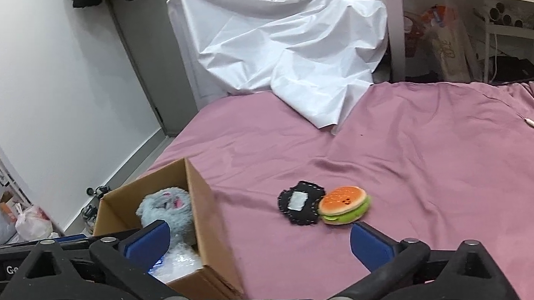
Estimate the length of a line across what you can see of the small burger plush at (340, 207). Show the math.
Actual size ≈ 6.1 cm
Endpoints: (320, 217), (367, 194)
Size in the image = √((367 − 320)² + (217 − 194)²) = 52 px
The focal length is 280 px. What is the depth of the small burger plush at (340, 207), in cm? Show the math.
Depth = focal length × actual size / size in the image = 280 × 6.1 / 52 = 32.8 cm
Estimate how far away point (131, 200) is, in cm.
38.3
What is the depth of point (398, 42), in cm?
60.7
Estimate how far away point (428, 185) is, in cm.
30.8
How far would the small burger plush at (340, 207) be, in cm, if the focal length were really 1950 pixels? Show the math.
Depth = focal length × actual size / size in the image = 1950 × 6.1 / 52 = 228.8 cm
